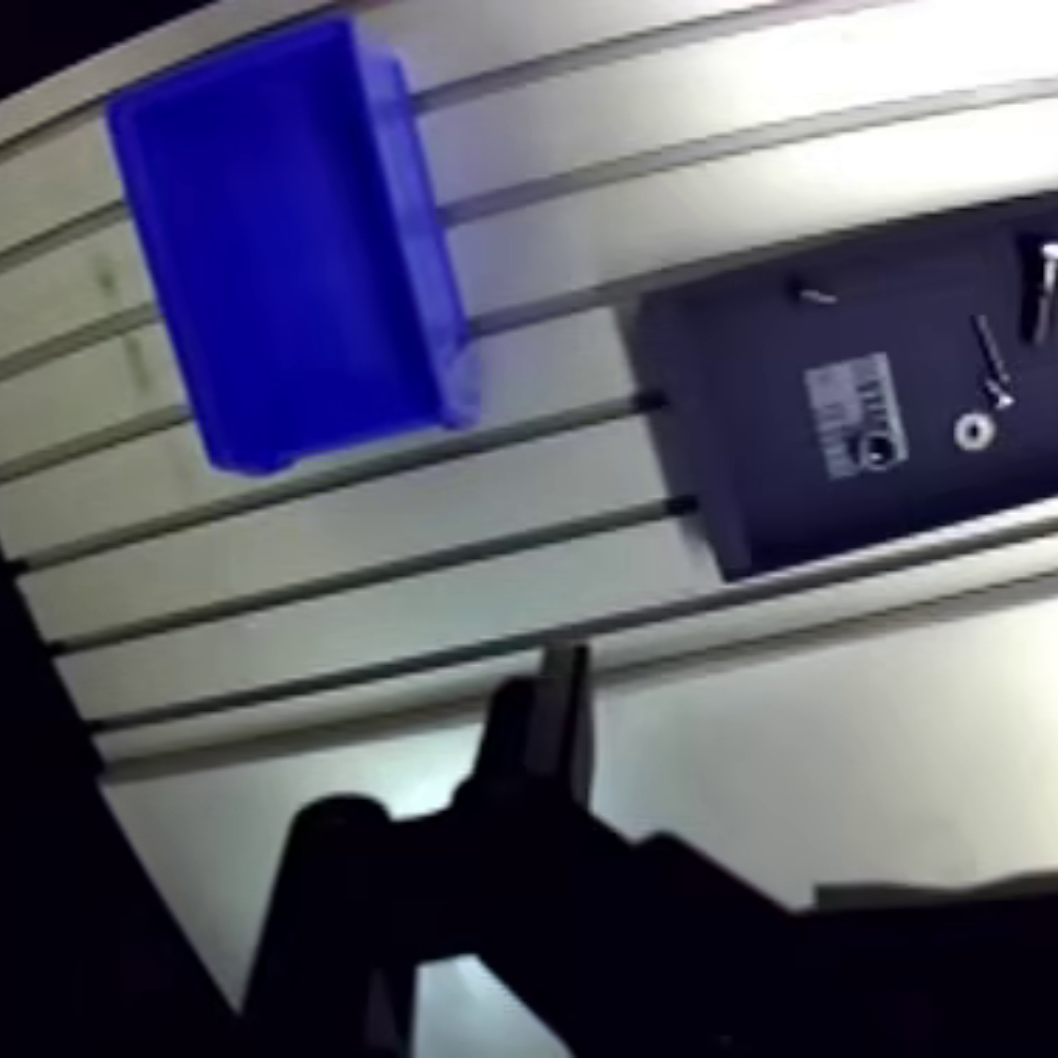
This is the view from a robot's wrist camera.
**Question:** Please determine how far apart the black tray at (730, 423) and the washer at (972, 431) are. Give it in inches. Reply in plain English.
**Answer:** As the crow flies, the black tray at (730, 423) to the washer at (972, 431) is 4.2 in.

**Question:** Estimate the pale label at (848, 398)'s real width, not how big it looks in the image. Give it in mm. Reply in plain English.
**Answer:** In reality, the pale label at (848, 398) is 38 mm wide.

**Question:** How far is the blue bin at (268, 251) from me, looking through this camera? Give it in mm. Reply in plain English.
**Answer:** In this image, the depth of the blue bin at (268, 251) is roughly 433 mm.

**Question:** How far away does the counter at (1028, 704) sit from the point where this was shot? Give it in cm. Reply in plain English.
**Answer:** The camera is separated from the counter at (1028, 704) by 51.4 cm.

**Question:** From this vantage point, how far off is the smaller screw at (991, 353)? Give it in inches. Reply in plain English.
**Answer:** In camera coordinates, the smaller screw at (991, 353) has a depth of 17.5 in.

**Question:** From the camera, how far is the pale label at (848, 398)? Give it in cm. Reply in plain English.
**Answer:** From the lens, the pale label at (848, 398) is about 45.6 cm away.

